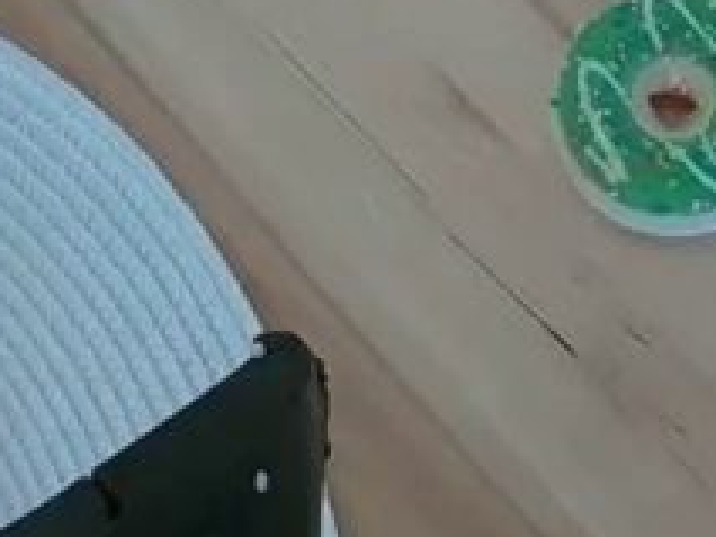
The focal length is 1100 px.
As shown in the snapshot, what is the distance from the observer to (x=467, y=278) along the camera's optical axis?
23.6 cm

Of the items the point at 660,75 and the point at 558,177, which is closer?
the point at 660,75

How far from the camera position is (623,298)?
22.5 centimetres

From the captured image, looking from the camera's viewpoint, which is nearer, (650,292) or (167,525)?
(167,525)

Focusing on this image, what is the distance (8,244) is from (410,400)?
0.105 meters

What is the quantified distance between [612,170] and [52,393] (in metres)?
0.140

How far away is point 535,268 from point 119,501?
6.57 inches

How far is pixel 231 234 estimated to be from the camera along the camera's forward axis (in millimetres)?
254

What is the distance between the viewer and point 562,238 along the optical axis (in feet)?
0.754

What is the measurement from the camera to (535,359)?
230mm

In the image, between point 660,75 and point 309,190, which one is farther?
point 309,190

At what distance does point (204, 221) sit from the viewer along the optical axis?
0.840ft

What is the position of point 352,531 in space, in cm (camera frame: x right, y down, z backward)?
(0.0, 5.6, -24.2)

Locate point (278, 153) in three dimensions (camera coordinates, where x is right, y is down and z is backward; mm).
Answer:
(-18, -26, -251)

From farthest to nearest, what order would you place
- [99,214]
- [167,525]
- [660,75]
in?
[99,214]
[660,75]
[167,525]

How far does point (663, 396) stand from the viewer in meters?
0.222

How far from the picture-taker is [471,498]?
233 mm

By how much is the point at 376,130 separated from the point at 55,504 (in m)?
0.178

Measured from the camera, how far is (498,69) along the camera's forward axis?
23.6 centimetres

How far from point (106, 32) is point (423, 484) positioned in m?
0.131

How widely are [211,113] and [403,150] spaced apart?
4.8cm

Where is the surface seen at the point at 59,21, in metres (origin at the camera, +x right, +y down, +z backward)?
(-0.073, -0.061, -0.272)

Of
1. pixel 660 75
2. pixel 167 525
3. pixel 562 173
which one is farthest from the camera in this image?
pixel 562 173
